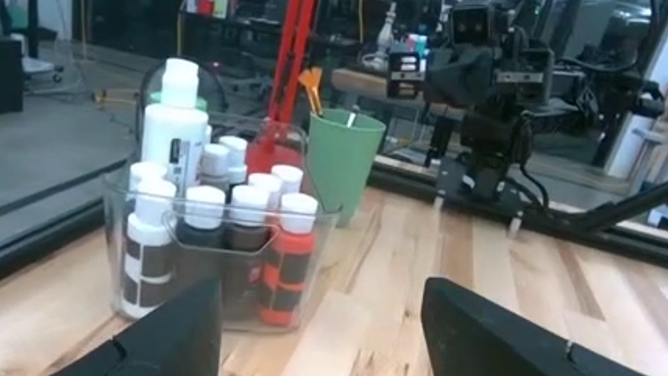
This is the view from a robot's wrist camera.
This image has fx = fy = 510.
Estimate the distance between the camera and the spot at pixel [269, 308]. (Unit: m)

0.371 m

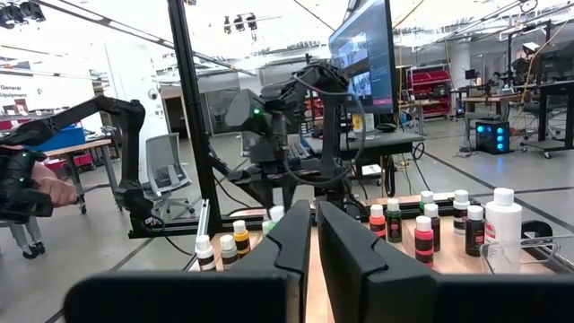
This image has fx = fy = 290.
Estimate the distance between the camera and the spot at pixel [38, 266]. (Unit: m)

2.688 m

